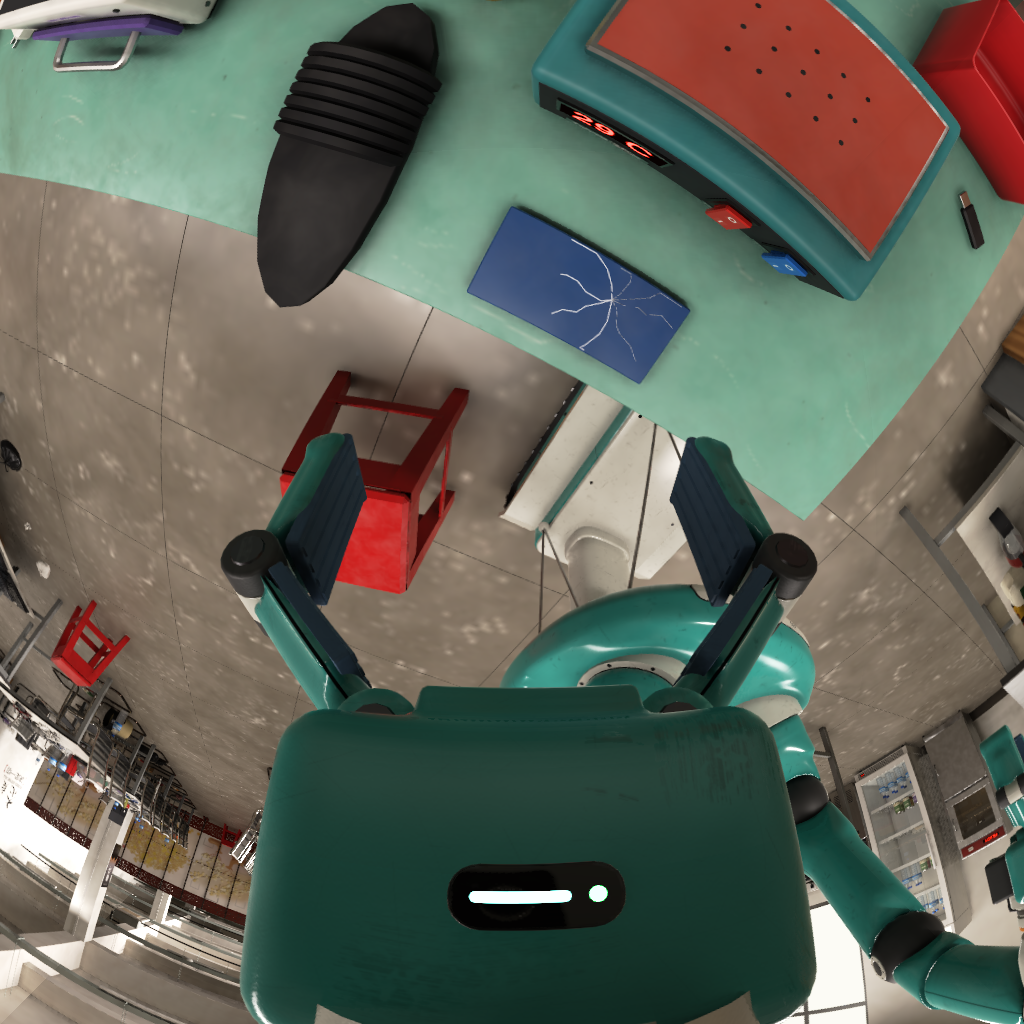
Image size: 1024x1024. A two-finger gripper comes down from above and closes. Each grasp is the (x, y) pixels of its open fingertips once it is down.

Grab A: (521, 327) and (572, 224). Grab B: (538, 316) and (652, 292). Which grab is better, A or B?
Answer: A

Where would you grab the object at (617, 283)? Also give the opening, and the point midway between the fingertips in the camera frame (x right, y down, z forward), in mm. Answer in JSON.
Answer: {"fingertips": [[550, 344], [611, 244]], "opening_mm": 90, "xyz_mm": [50, -158, 311]}

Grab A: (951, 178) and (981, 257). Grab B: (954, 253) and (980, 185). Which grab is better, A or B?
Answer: A

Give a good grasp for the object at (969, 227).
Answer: [[956, 233], [979, 208]]

